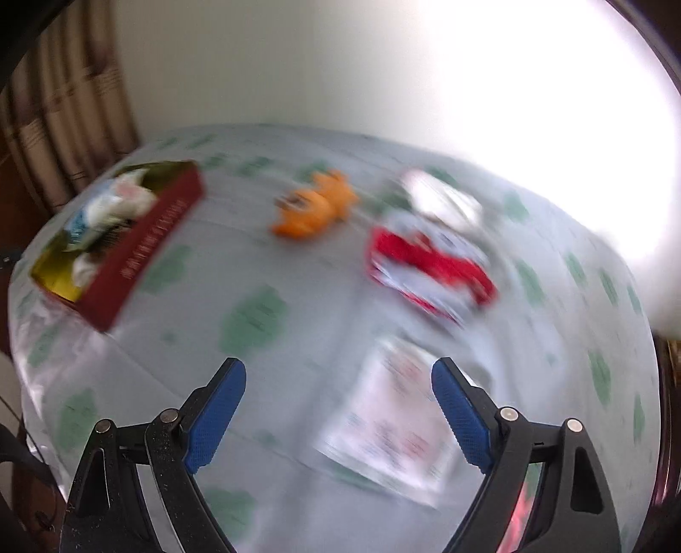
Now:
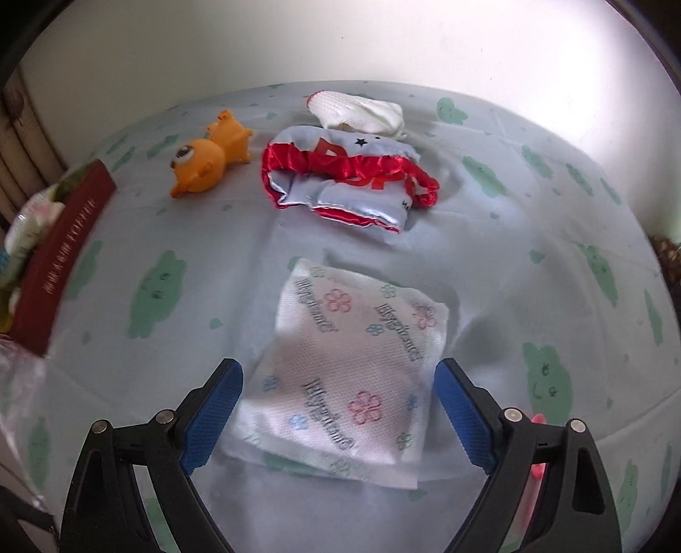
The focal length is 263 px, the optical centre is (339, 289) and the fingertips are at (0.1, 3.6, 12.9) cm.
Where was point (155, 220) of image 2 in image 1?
[252, 249]
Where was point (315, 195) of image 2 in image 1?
[408, 283]
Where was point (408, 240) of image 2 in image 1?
[465, 332]
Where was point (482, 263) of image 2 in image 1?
[511, 359]
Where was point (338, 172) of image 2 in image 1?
[427, 267]
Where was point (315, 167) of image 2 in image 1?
[413, 259]
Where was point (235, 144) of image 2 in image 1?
[340, 203]
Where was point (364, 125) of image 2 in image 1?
[449, 219]
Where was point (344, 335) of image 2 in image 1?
[411, 397]
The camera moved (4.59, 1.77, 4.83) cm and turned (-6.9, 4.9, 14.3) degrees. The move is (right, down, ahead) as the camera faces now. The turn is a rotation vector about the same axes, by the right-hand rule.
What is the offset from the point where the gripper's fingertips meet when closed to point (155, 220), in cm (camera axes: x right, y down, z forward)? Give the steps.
In image 1: (252, 249)
Lens distortion: too large to triangulate
Depth ≈ 18.3 cm
Right of the camera ≈ -16.1 cm
Down from the camera ≈ -6.0 cm
Offset = (right, down, depth) − fingertips = (-16.1, -6.0, 18.3) − (0.1, 3.6, 12.9) = (-16.2, -9.6, 5.4) cm
Would the fingertips close on that exact spot? no
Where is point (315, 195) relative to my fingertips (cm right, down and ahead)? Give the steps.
In image 1: (408, 283)
Lens distortion: small
Without the rotation = (408, 283) rotated by (6.9, -4.9, -14.3) degrees = (378, 238)
Shift in x = 378 − 315 = 63 px
Pixels from centre = 378 − 339 = 39 px
Depth = (focal length × move right − pixels from centre × move ahead) / shift = (263 × 4.59 − 39 × 4.83) / 63 = (1207.17 − 188.37) / 63 = 1018.8 / 63 = 16.2 cm
Right of the camera ≈ -1.5 cm
Down from the camera ≈ -6.1 cm
Offset = (right, down, depth) − fingertips = (-1.5, -6.1, 16.2) − (0.1, 3.6, 12.9) = (-1.6, -9.7, 3.3) cm
Would the fingertips close on that exact spot? no
